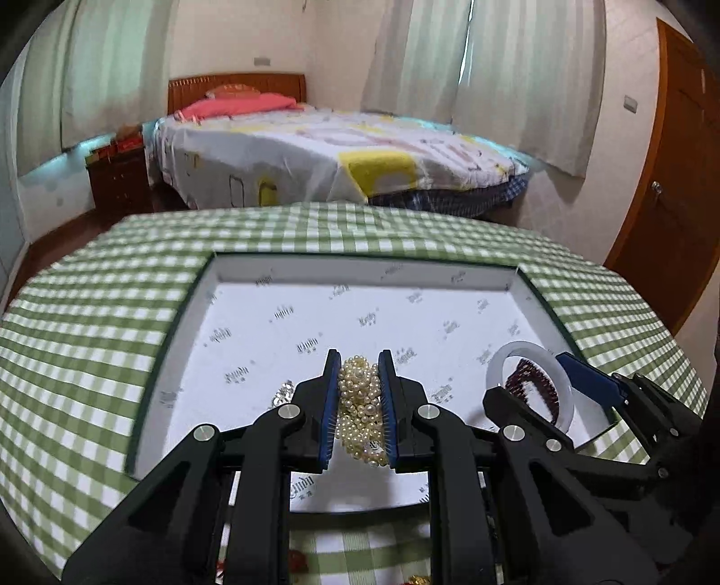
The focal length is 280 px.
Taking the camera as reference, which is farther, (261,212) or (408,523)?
(261,212)

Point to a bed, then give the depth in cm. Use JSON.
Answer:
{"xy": [338, 157], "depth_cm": 45.8}

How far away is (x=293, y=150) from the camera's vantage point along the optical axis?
51.2cm

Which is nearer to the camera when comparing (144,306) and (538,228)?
(144,306)

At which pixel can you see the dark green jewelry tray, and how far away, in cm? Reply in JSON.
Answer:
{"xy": [179, 315], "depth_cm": 17.5}

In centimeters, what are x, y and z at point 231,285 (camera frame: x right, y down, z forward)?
(-12.8, -0.5, 25.3)

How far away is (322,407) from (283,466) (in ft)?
0.085

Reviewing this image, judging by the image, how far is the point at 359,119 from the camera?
1324 millimetres

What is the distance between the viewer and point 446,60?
4.111ft

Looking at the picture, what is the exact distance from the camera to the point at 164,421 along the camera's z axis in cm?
13.1

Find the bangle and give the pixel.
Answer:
[564, 386]

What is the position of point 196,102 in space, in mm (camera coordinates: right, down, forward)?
(-1318, -1512, 1553)

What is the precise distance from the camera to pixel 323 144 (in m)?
0.532

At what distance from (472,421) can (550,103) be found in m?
1.715

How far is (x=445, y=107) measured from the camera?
4.816ft

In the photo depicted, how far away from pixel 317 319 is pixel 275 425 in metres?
0.167

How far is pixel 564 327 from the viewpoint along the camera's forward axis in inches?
8.32

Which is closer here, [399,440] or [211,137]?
[399,440]

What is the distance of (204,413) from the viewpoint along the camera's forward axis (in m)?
0.151

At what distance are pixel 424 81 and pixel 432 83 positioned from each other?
0.216ft
